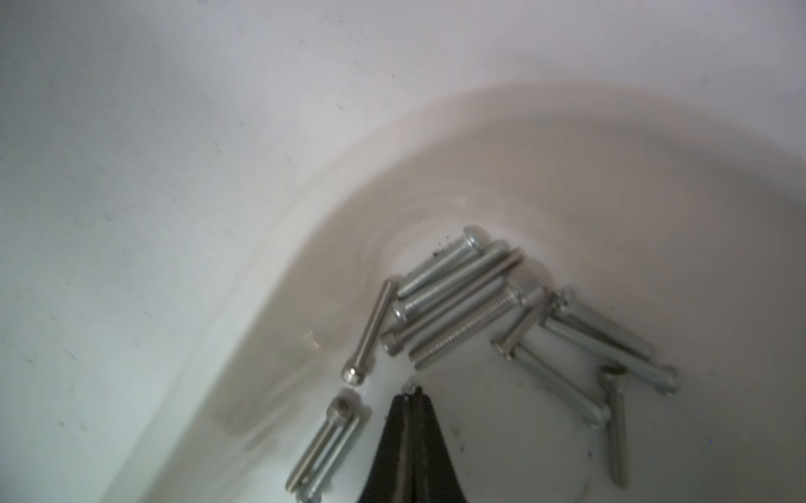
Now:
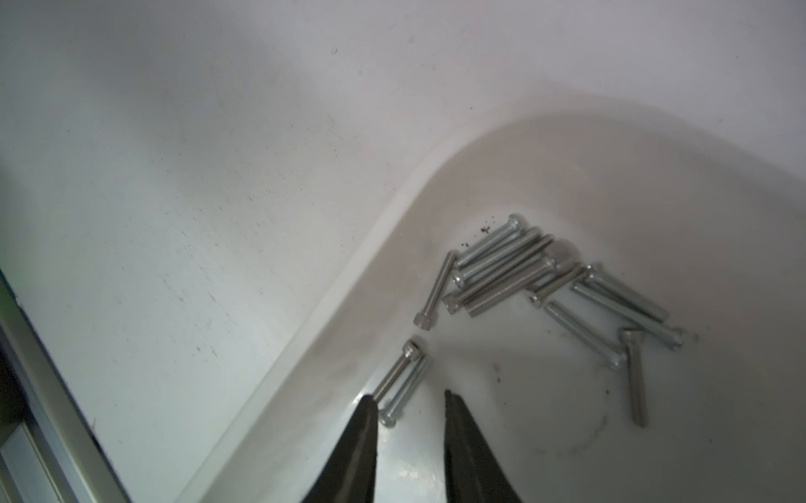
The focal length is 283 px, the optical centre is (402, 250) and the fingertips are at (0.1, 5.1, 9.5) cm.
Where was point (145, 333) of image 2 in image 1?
out of view
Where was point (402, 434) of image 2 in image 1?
out of view
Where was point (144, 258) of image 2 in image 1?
out of view
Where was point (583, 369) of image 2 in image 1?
[560, 428]
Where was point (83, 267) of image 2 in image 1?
out of view
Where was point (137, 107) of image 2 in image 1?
out of view
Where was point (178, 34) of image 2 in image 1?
out of view
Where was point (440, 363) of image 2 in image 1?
[376, 420]
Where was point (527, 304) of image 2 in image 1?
[491, 352]
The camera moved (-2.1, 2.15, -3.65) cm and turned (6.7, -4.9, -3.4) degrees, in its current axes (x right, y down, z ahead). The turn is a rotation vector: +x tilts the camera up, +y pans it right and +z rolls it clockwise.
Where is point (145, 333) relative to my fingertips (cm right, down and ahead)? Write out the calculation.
Match in image 1: out of view, so can't triangulate
Depth by eye ≈ 16.2 cm
Right of the camera ≈ -14.8 cm
Down from the camera ≈ 4.4 cm
Offset = (right, down, depth) - fingertips = (-14.8, 4.4, 16.2) - (0.1, 5.1, 9.5) = (-14.9, -0.7, 6.7) cm
Between the fingers? no
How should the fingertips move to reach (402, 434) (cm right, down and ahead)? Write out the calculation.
Match in image 1: out of view, so can't triangulate
Depth by eye ≈ 12.8 cm
Right of the camera ≈ 0.0 cm
Down from the camera ≈ 7.8 cm
Offset = (right, down, depth) - fingertips = (0.0, 7.8, 12.8) - (0.1, 5.1, 9.5) = (-0.1, 2.7, 3.3) cm
Between the fingers? no
